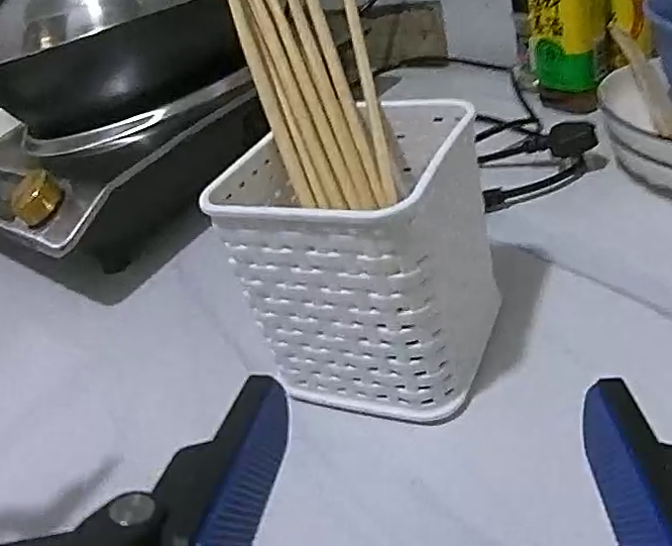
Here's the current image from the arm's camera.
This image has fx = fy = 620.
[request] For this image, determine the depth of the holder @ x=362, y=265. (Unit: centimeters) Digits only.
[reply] 22.9
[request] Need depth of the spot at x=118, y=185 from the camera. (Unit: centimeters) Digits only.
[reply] 41.0
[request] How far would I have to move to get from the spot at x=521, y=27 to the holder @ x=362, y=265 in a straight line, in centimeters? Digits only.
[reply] 39.9
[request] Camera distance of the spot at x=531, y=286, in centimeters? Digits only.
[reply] 33.8
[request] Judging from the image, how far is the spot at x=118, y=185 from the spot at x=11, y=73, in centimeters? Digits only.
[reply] 15.3
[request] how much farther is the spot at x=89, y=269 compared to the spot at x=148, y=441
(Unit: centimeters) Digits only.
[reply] 17.0
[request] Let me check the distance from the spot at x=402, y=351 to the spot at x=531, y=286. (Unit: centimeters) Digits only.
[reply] 12.1
